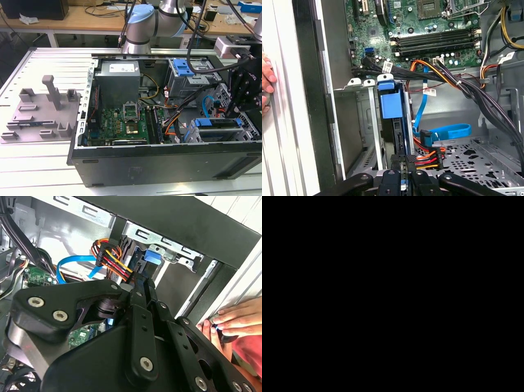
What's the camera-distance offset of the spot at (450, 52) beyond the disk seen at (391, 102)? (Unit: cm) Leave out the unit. 12.4
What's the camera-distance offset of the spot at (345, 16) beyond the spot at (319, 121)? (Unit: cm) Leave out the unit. 14.8
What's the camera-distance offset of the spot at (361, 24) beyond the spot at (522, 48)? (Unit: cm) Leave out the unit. 5.7
